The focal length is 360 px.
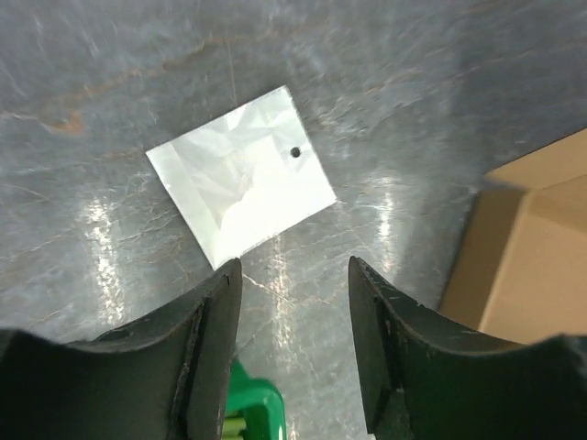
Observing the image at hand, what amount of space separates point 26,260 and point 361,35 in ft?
0.92

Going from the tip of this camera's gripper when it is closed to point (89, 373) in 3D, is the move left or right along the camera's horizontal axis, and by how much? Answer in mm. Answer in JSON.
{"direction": "left", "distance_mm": 25}

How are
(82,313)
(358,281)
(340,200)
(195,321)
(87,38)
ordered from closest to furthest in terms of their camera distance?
(195,321)
(358,281)
(87,38)
(82,313)
(340,200)

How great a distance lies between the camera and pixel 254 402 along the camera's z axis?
0.720 feet

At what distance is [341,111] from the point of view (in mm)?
280

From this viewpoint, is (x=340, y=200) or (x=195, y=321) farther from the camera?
(x=340, y=200)

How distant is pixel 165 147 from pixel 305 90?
4.30 inches

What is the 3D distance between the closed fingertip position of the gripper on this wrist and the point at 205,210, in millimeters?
123

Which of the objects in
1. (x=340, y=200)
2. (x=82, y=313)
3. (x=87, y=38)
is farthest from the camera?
(x=340, y=200)

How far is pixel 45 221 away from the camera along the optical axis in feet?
0.72

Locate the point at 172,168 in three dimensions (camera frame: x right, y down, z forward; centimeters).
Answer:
(-8.4, -3.5, 24.0)

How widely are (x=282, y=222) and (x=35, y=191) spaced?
15.9 centimetres

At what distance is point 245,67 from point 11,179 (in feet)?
0.53

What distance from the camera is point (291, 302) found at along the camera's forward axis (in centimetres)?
28.8

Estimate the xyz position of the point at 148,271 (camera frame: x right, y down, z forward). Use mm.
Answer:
(-103, 35, 245)

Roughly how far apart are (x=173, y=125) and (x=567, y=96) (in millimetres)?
390

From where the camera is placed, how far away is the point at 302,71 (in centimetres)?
26.4

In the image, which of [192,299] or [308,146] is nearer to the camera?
[192,299]

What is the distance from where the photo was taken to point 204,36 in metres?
0.24

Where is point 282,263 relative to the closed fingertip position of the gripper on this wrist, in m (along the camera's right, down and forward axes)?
(-0.010, 0.014, 0.131)

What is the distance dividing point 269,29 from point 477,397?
0.26 m

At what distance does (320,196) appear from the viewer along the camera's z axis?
28.2 centimetres

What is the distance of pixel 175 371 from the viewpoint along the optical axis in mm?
70

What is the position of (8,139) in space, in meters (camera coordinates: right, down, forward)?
(-0.169, -0.047, 0.207)

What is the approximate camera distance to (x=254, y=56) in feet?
0.82

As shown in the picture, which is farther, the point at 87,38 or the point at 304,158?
the point at 304,158

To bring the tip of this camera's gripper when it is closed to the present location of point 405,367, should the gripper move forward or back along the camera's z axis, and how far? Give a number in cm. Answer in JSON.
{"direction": "back", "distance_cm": 8.1}
